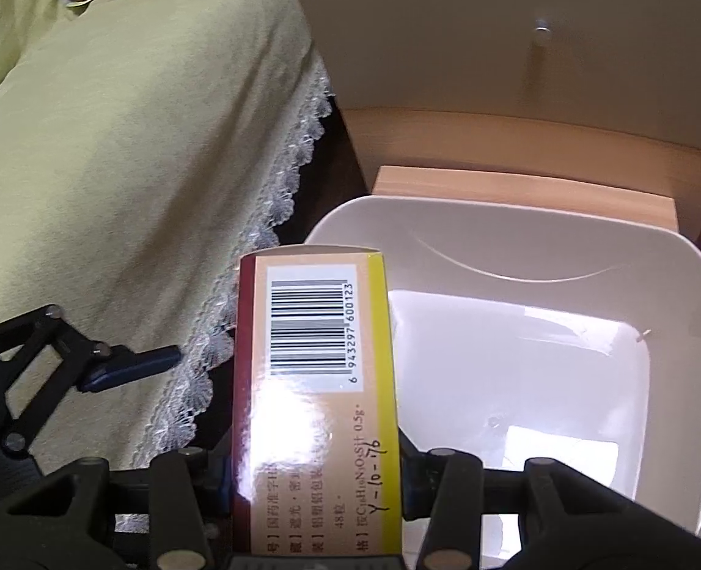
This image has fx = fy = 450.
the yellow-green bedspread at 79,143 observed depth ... 32.8 cm.
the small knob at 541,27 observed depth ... 29.0 cm.
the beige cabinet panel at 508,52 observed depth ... 32.2 cm.
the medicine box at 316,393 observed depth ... 10.4 cm.
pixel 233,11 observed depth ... 46.1 cm.
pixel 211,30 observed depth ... 43.3 cm.
